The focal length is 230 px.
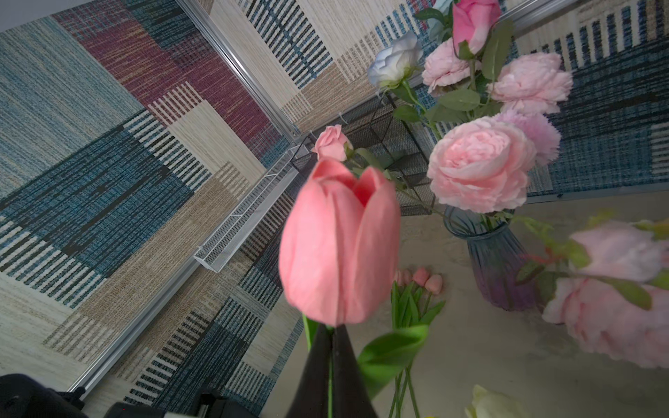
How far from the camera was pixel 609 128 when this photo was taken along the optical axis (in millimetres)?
441

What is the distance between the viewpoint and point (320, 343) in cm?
8.2

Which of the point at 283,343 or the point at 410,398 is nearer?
the point at 410,398

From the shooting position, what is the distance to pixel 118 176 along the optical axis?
1.797 feet

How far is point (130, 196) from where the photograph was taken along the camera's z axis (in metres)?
0.560

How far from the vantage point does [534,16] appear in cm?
36.1

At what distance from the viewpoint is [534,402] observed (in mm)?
358

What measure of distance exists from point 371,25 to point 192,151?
1.775 ft

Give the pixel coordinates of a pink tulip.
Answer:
(340,246)

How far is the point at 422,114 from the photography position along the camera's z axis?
39.9 cm

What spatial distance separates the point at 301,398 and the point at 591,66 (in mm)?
624

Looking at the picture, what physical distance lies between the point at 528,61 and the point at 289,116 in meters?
0.675

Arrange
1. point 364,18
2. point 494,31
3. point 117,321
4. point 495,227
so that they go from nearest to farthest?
point 494,31 < point 495,227 < point 364,18 < point 117,321

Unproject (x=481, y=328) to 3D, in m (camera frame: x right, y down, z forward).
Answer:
(0.297, 0.223, 0.463)

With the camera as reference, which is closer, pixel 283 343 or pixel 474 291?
pixel 474 291

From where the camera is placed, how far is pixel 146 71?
1.965ft

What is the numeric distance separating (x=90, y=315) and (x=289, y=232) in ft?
2.235

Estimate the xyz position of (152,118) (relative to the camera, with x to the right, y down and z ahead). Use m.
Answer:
(-0.457, -0.210, 0.599)
